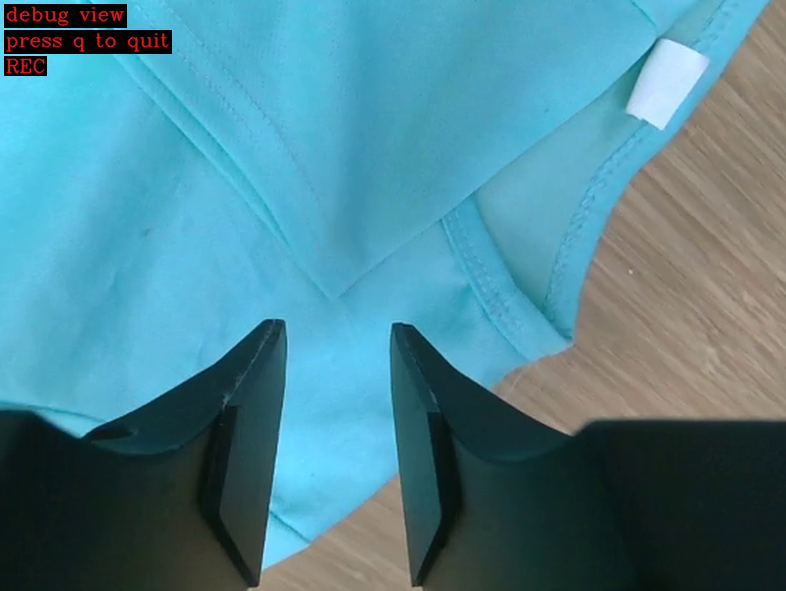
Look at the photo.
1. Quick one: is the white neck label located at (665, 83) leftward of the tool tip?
Nope.
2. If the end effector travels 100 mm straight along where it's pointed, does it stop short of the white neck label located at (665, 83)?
Nope.
